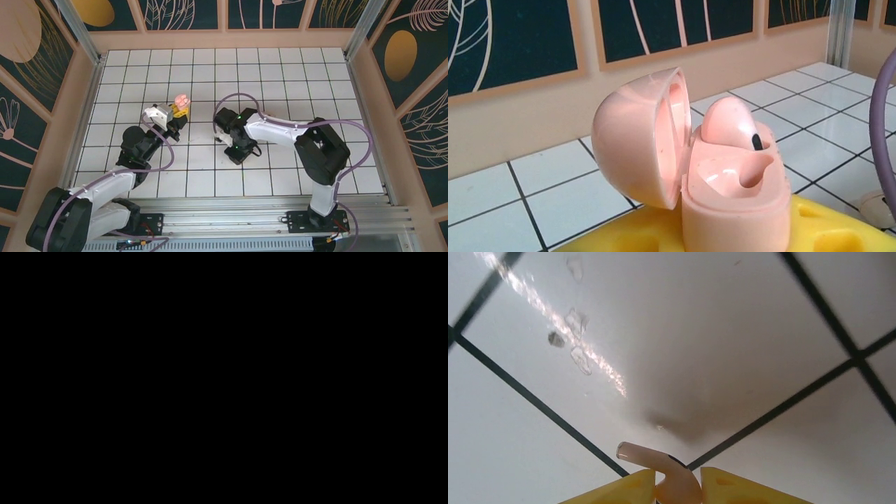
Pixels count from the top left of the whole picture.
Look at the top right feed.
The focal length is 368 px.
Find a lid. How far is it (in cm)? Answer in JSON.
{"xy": [638, 136], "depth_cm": 7.1}
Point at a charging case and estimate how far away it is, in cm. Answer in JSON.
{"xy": [736, 215], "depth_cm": 6.4}
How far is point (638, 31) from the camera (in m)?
0.587
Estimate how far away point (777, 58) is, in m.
0.816
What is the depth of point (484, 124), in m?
0.486
